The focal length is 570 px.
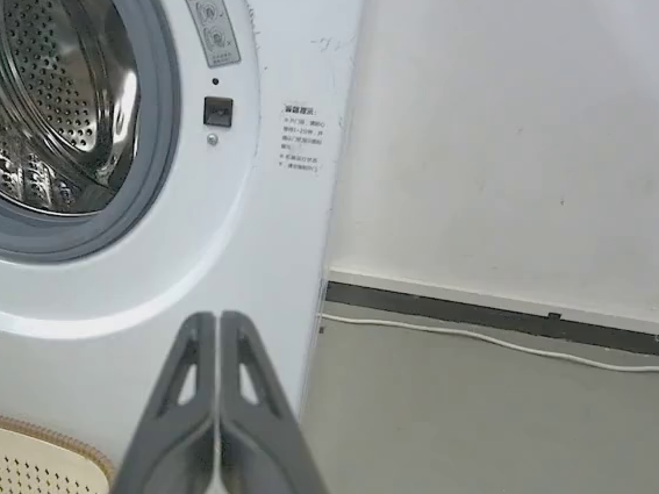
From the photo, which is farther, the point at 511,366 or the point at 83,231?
the point at 511,366

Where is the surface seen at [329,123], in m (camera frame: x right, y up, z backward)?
(-0.002, 0.087, -0.424)

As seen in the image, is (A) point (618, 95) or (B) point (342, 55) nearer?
(B) point (342, 55)

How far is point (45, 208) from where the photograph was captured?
542mm

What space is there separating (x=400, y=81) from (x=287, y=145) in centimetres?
57.1

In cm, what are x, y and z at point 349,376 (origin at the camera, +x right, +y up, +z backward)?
(3.2, -21.4, -96.6)

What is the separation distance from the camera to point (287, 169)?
441 millimetres

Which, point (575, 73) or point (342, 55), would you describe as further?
point (575, 73)

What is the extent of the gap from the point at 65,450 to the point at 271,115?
1.289ft

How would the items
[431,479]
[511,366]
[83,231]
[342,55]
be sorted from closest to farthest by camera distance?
[342,55] < [83,231] < [431,479] < [511,366]

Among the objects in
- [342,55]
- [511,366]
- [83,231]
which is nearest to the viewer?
[342,55]

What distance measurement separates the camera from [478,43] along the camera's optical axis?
923 millimetres

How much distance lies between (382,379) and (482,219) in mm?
316

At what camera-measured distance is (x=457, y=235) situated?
1055 millimetres

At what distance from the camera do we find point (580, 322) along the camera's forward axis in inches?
43.21

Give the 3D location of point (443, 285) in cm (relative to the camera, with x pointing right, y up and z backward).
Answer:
(19.9, -7.1, -109.8)

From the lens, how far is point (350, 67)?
0.407 m

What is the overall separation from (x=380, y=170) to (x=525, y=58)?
259 mm

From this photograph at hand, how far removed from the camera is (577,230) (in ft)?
3.386

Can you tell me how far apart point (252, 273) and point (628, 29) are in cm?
70.0

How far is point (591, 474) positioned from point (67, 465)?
692mm

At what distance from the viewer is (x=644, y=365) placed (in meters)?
1.076

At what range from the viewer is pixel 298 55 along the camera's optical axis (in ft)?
1.330
